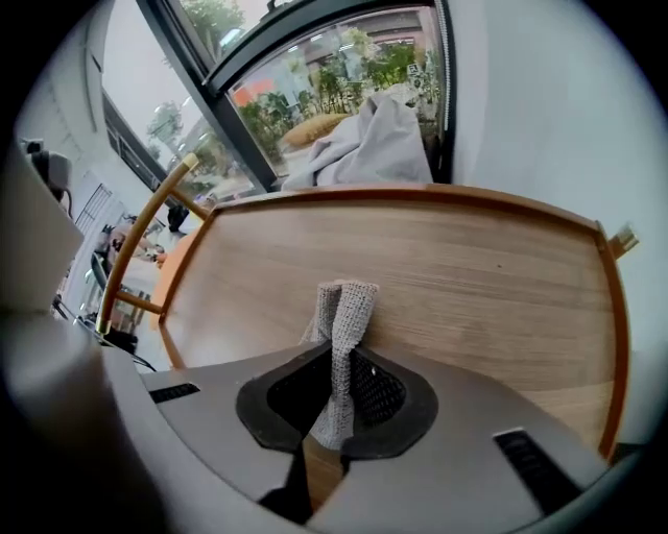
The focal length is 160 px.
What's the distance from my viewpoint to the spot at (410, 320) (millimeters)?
It's roughly 99 mm from the lens.
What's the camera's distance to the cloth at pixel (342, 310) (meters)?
Estimated at 0.100 m.
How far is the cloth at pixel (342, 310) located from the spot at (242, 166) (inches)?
Roughly 37.9 in.
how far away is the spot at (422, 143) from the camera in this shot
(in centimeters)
Looks like 22.5 cm.
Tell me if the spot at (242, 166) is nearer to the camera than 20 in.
no
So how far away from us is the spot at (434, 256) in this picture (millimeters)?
Maybe 113 mm.
